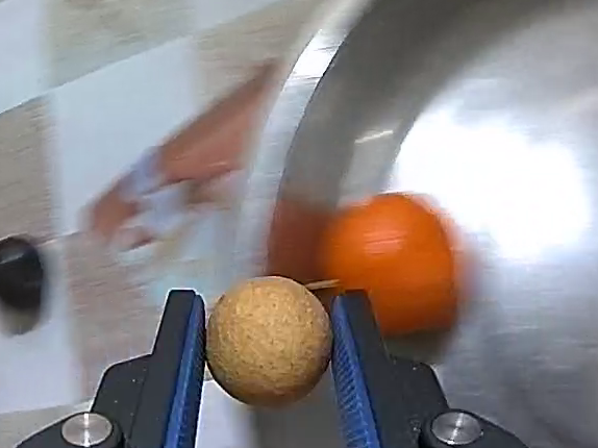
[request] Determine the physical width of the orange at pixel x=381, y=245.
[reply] Roughly 3.4 cm
